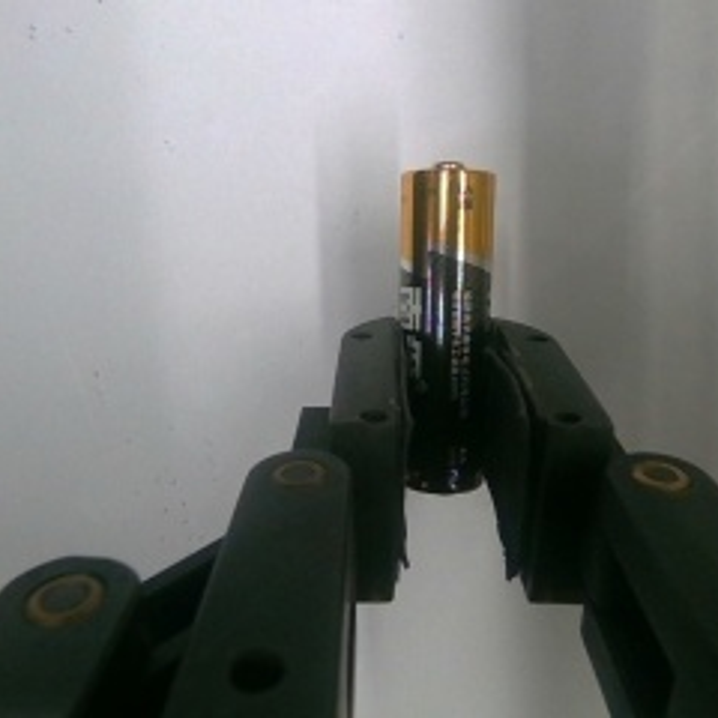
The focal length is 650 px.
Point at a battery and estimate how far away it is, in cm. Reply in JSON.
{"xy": [447, 192], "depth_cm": 8.0}
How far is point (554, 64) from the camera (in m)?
0.12
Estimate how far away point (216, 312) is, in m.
0.12
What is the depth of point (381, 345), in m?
0.09
